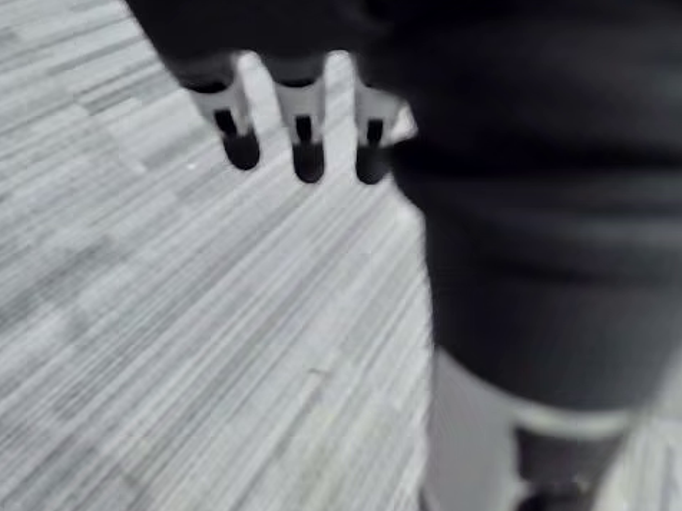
In camera coordinates, the surface at (128, 358) has a depth of 46 centimetres.
The estimated depth of the surface at (555, 145) from the camera is 6 centimetres.
The surface at (613, 108) is at a depth of 6 centimetres.
